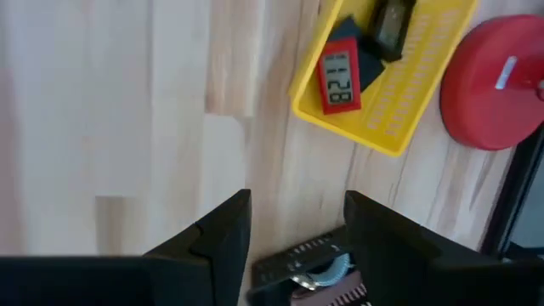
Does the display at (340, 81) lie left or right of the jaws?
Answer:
Right, as far as I can tell.
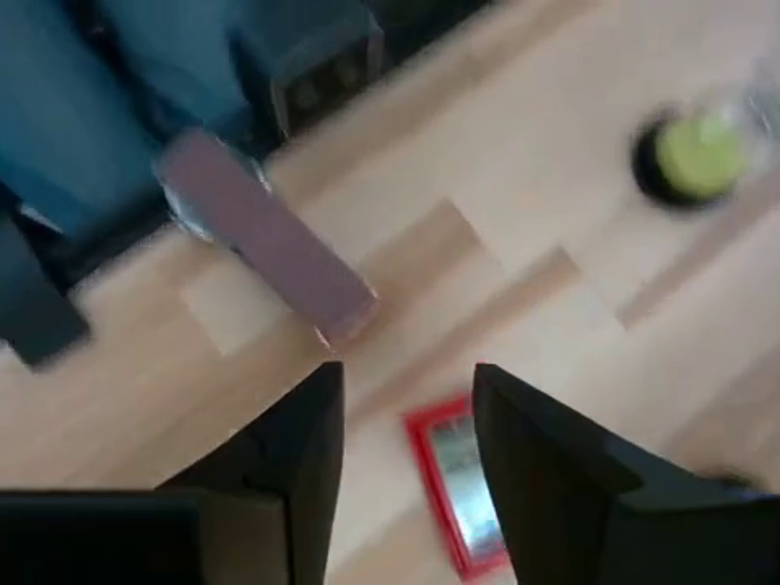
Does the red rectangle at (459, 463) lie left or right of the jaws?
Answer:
Right, as far as I can tell.
